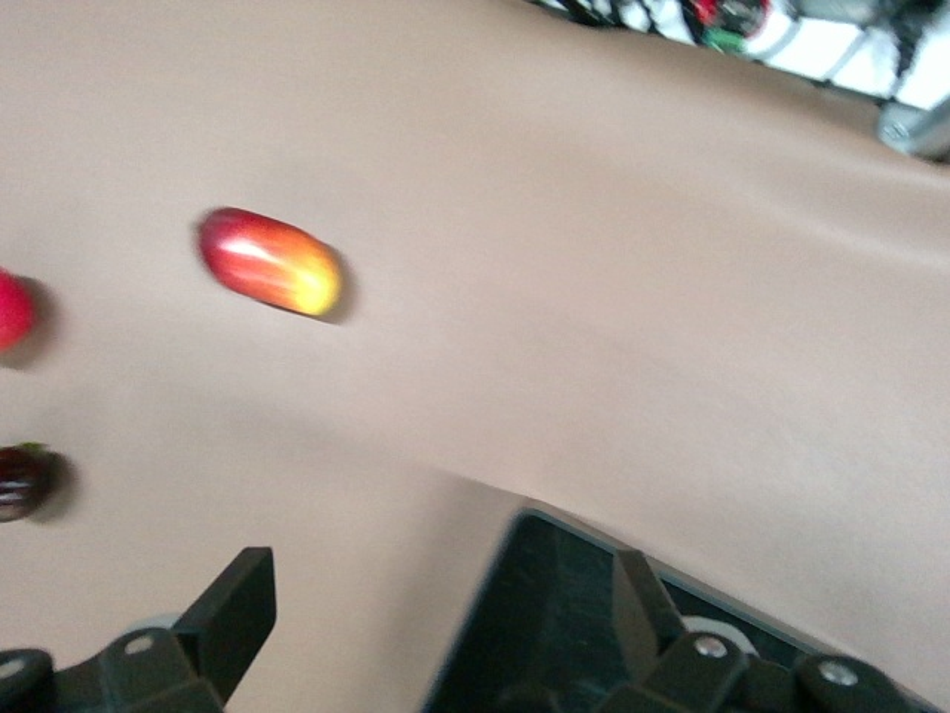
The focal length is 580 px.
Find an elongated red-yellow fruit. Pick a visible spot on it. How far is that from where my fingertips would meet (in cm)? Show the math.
Where the fingertips would meet: at (443, 580), depth ≈ 16.4 cm
Elongated red-yellow fruit: at (259, 256), depth ≈ 42.7 cm
Ahead = object depth − fingertip depth = 42.7 − 16.4 = 26.3 cm
Right of the fingertips ≈ -15.4 cm
Down from the fingertips ≈ -14.2 cm
Distance = √(ahead² + right² + down²) = √(26.3² + (-15.4)² + (-14.2)²) = 33.6 cm
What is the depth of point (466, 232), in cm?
46.9
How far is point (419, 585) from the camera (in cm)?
45.5
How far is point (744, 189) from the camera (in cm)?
45.2
